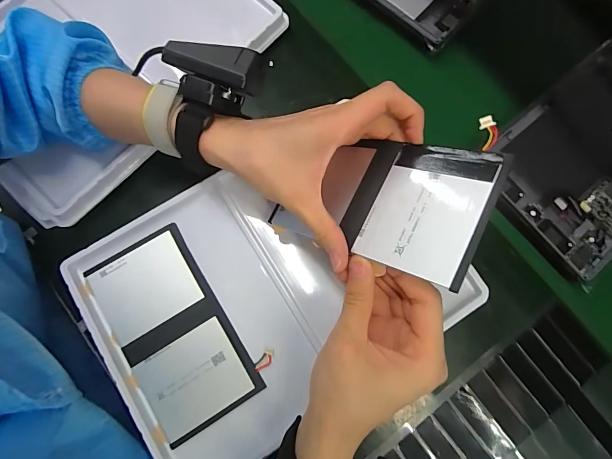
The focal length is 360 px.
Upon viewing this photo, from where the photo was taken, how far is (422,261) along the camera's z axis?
21.7 cm

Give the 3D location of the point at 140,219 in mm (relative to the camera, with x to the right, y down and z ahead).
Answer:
(-154, -10, 337)

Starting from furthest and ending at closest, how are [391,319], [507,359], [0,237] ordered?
[507,359] → [0,237] → [391,319]

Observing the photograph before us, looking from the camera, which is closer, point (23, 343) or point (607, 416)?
point (23, 343)

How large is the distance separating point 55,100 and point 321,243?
0.240m

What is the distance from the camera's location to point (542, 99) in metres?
0.384

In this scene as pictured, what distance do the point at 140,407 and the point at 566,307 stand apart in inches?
16.47

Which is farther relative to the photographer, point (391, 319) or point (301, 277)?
point (301, 277)

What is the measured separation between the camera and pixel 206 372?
319 millimetres

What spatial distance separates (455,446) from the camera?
33.0 centimetres

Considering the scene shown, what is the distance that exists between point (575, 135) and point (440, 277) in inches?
12.24

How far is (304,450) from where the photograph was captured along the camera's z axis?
239 mm

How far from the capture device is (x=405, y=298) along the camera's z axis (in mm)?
254

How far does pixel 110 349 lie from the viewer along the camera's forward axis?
1.066ft

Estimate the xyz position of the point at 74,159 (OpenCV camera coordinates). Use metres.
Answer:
(-0.235, -0.072, 0.370)

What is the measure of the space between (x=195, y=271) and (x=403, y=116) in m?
0.229

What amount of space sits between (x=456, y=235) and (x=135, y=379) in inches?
11.57

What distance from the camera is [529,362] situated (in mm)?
342

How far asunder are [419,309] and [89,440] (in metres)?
0.258

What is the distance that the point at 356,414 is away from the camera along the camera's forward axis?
0.729 ft

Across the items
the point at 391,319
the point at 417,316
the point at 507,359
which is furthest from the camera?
the point at 507,359

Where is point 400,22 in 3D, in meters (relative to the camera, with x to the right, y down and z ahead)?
(0.111, -0.241, 0.409)

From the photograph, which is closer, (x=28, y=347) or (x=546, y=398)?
(x=28, y=347)
